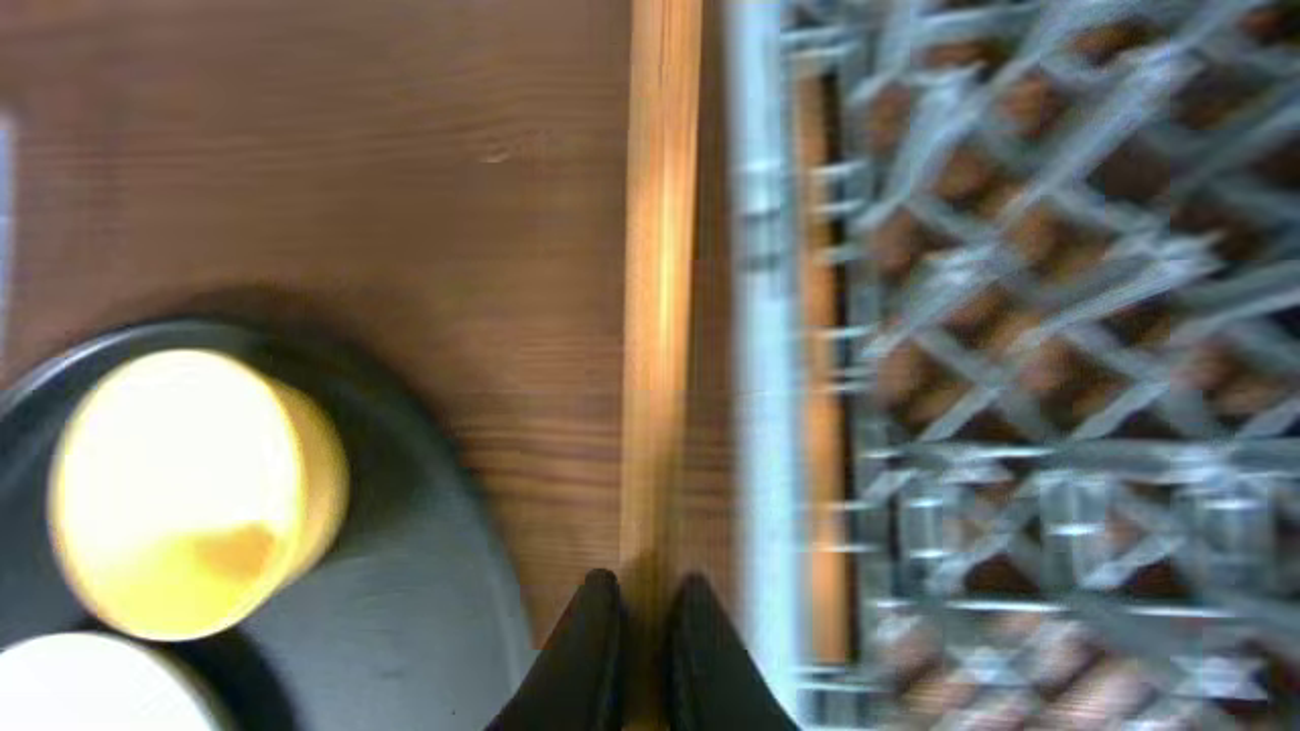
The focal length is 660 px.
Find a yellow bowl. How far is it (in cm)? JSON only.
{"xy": [200, 466], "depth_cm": 31.8}
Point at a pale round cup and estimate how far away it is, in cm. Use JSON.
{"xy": [88, 681], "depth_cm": 32.2}
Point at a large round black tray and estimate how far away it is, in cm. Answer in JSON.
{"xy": [386, 646], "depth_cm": 29.8}
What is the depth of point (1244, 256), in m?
0.237
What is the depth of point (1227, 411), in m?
0.232
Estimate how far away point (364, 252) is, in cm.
32.8
